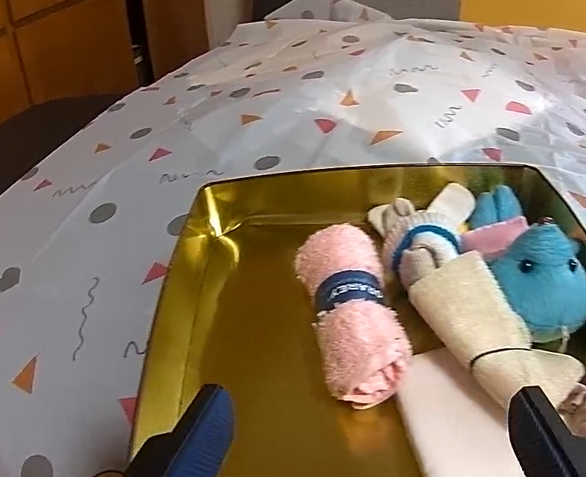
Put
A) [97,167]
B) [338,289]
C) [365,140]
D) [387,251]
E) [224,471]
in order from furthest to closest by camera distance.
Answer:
1. [97,167]
2. [365,140]
3. [387,251]
4. [338,289]
5. [224,471]

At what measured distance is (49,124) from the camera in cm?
69.4

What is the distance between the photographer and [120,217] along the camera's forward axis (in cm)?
43.2

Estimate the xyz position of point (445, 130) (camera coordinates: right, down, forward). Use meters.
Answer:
(0.167, -0.123, 0.481)

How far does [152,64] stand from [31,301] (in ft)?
3.572

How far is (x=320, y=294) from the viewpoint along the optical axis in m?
0.272

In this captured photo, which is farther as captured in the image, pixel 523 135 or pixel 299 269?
pixel 523 135

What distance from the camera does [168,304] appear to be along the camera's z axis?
0.883 ft

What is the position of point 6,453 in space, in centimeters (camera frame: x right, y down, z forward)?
(-20.2, 13.7, 24.0)

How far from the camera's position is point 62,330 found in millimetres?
321

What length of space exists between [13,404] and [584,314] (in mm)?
385

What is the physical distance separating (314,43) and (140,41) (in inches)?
27.01

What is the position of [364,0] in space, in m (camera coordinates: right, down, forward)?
(0.147, -0.563, 0.966)

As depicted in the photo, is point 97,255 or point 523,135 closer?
point 97,255

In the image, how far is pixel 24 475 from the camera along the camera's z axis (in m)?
0.228

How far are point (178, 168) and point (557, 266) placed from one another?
38.6cm

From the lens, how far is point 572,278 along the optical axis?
0.232m

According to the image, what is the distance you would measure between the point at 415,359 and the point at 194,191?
28.8 centimetres

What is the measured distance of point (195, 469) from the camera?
0.087m

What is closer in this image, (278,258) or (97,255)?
(278,258)

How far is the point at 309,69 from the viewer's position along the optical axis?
62.6 cm

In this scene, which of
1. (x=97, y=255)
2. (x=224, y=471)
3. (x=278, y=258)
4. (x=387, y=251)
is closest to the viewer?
(x=224, y=471)

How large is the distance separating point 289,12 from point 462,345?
40.61 inches
